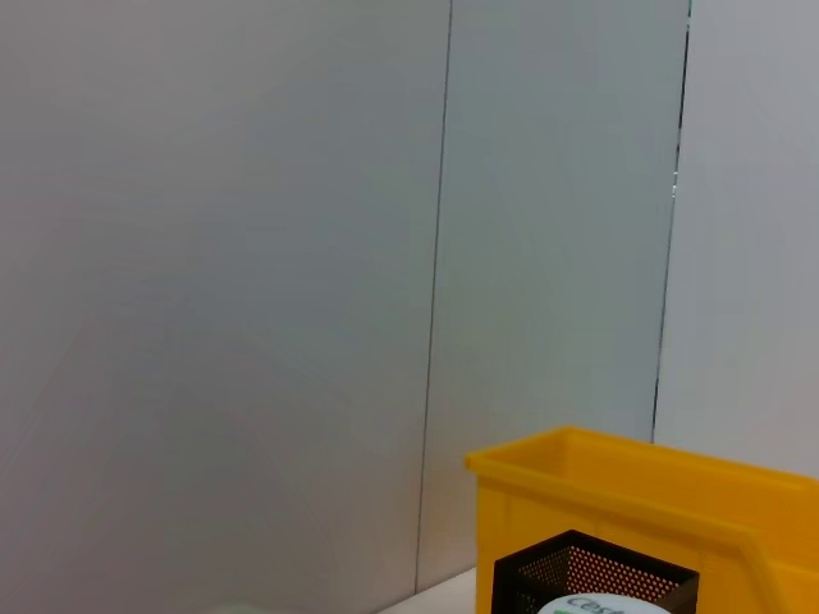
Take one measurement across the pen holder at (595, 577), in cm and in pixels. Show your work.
Physical size ≈ 9.8 cm
Edges: (493, 572), (696, 572)
Size in the image = 696 - 493 = 203 px
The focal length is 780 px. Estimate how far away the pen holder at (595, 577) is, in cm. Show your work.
Depth = focal length * physical size / size in the image = 780 * 9.8 / 203 = 37.7 cm
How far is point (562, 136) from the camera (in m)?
0.67
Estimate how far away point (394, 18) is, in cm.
50.7
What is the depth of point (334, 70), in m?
0.47
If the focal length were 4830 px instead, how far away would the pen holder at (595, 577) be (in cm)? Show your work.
Depth = focal length * physical size / size in the image = 4830 * 9.8 / 203 = 233.2 cm
